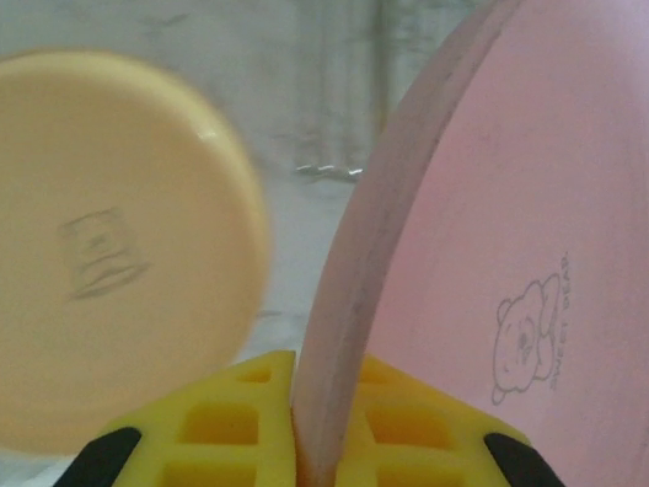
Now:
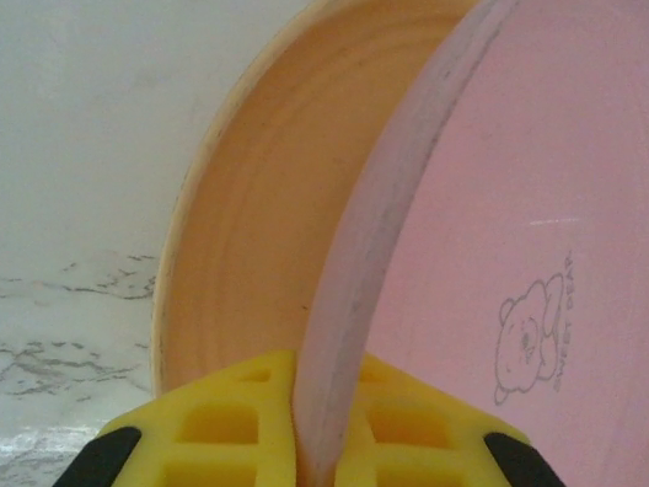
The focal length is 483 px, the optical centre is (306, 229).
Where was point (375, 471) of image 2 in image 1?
on the gripper
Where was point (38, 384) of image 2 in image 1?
out of view
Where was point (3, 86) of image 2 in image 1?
out of view
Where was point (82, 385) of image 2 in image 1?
out of view
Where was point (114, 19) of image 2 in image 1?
out of view
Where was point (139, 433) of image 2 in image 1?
on the gripper
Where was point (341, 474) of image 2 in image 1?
on the gripper
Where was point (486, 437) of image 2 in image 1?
on the gripper
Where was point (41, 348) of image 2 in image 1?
out of view
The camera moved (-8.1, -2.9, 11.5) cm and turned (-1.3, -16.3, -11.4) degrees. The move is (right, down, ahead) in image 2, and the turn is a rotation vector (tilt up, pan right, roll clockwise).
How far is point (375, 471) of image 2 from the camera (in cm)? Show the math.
Same point in image 1: it moves with the camera, so can't triangulate
Estimated depth ≈ 5.7 cm
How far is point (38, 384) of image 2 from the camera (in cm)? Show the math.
Same point in image 1: out of view, so can't triangulate
Estimated depth ≈ 11.5 cm
